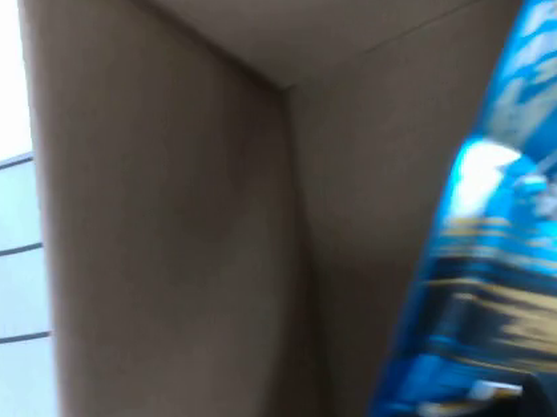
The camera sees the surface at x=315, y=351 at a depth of 28 cm.
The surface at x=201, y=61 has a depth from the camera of 25 cm.
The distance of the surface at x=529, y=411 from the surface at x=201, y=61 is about 17 cm.
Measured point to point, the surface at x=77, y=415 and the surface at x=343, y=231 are 16 cm apart.
